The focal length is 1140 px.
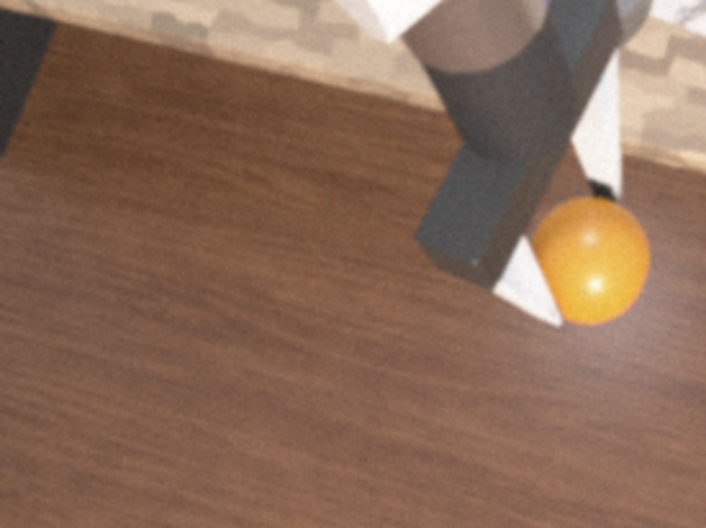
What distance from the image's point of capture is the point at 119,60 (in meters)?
1.510

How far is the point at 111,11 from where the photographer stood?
799 millimetres

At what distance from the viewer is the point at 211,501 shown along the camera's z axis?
4.468 feet

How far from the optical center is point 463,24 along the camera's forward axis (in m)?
0.319

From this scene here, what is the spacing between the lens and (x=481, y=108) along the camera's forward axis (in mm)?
371
